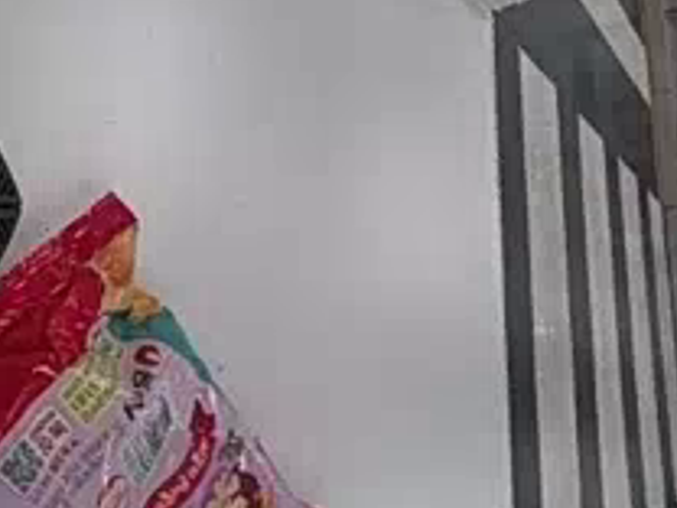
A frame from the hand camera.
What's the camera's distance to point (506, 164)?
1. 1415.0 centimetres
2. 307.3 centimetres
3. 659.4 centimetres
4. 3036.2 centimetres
2
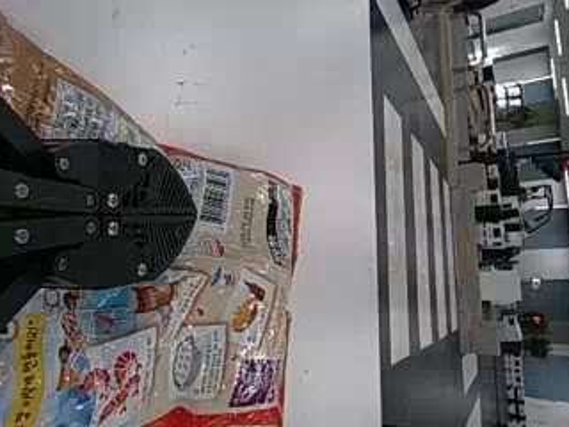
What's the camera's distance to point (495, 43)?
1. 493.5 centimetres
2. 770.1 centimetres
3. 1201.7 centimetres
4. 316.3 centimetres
3
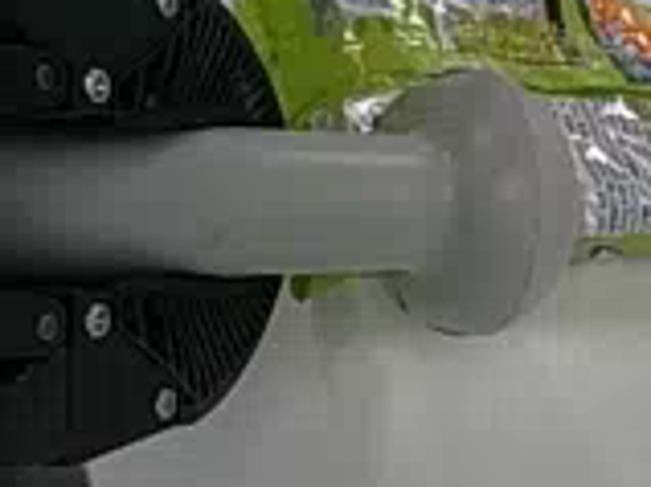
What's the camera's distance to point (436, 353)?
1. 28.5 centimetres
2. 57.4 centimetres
1
